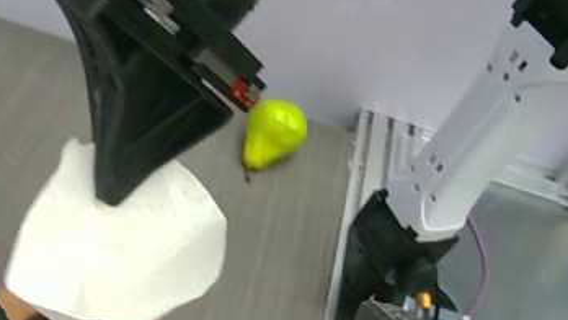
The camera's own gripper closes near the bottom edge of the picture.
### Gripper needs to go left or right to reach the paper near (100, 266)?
Left.

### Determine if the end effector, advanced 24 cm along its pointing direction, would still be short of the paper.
No.

